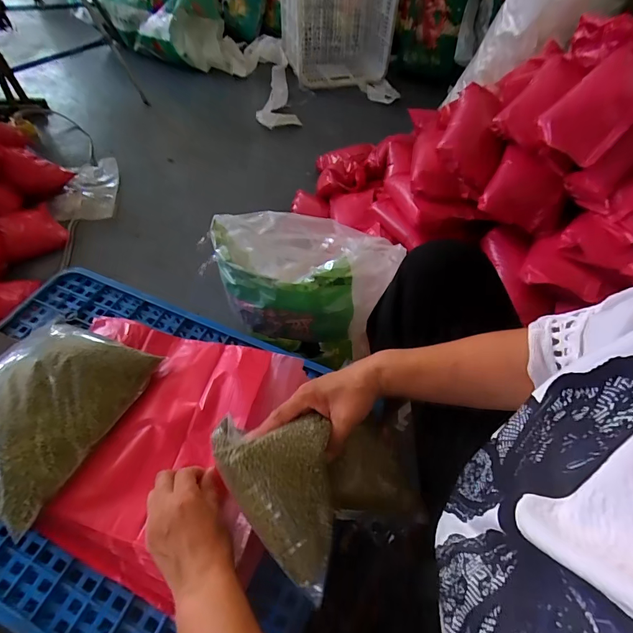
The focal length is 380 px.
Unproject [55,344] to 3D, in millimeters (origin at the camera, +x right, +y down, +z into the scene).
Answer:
(-337, 37, 489)

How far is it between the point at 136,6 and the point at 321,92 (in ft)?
2.561

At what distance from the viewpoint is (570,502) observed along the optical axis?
22.0 cm

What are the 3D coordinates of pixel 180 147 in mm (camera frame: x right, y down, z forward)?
(-581, -720, 1618)

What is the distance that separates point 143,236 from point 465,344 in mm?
1063

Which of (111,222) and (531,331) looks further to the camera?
(111,222)

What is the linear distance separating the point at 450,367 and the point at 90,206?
48.09 inches

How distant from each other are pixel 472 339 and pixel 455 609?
0.795 feet

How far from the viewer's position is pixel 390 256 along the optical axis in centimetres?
65.9

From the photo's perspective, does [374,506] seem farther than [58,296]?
No

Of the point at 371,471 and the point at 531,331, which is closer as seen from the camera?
the point at 531,331

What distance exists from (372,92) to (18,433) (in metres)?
1.862

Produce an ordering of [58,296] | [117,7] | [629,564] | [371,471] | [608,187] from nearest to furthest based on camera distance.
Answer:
1. [629,564]
2. [371,471]
3. [58,296]
4. [608,187]
5. [117,7]

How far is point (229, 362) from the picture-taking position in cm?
49.9

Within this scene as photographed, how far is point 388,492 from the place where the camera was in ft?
1.372

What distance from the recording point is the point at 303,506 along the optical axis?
35.0cm

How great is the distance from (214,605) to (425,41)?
2196mm

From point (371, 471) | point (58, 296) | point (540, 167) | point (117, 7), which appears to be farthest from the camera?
point (117, 7)

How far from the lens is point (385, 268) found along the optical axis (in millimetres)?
627

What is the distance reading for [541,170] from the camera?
2.451 feet

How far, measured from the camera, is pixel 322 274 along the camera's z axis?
594 mm

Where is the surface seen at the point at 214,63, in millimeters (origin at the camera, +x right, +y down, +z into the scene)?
(-447, -1113, 1675)

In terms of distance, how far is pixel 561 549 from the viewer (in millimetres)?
192
